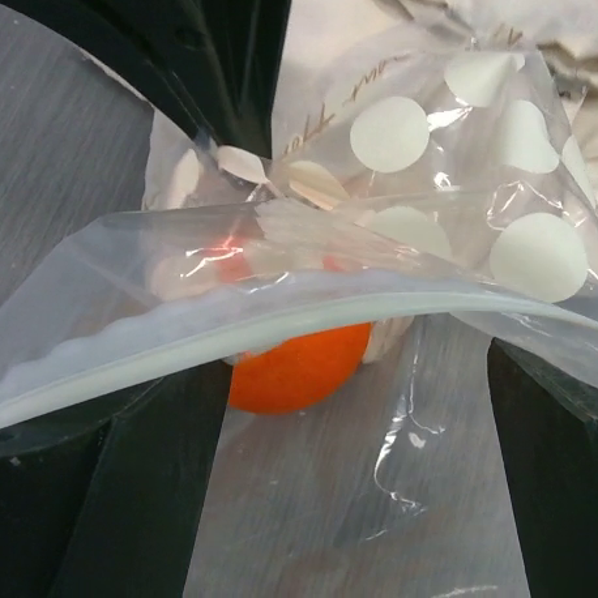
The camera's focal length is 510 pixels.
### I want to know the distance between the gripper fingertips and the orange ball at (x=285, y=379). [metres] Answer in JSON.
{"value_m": 0.045}

